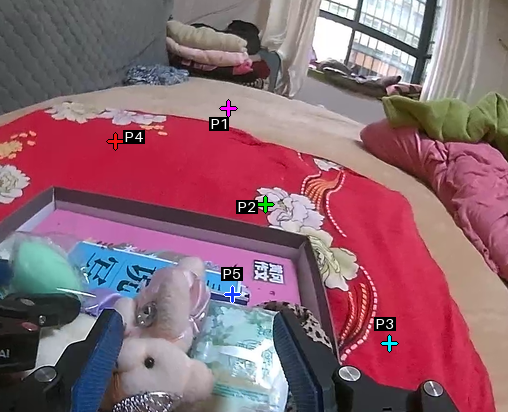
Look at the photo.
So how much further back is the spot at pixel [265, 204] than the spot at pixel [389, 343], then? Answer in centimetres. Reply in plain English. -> Roughly 17.6 cm.
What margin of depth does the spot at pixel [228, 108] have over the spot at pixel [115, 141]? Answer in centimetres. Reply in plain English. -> 51.2 cm farther.
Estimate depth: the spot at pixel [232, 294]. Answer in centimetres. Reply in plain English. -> Roughly 25.8 cm.
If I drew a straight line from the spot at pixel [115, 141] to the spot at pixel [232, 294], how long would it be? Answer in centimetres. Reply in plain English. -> The distance is about 37.6 cm.
